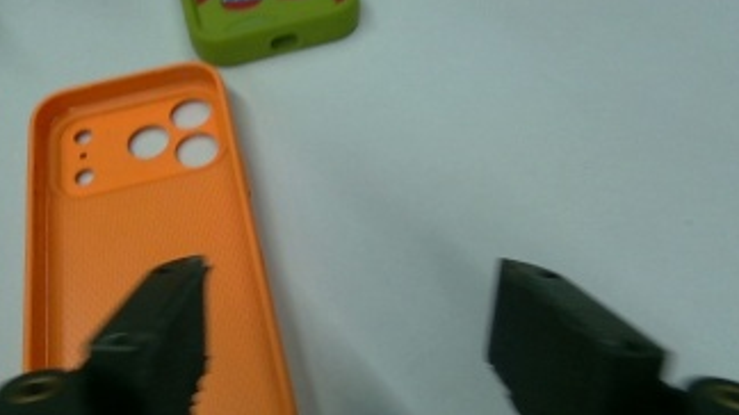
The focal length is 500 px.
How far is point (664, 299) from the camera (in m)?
0.15
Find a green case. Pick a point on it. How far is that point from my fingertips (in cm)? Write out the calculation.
Where the fingertips would meet: at (340, 281), depth: about 11.2 cm
Green case: at (256, 19), depth: about 20.8 cm
Forward = object depth - fingertip depth = 20.8 - 11.2 = 9.6 cm
Right of the fingertips: about -2.8 cm
Down from the fingertips: about -10.5 cm
Distance = sqrt(forward^2 + right^2 + down^2) = sqrt(9.6^2 + (-2.8)^2 + (-10.5)^2) = 14.5 cm
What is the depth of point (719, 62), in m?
0.19
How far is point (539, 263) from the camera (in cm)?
15.7
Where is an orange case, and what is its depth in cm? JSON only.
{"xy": [158, 210], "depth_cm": 17.7}
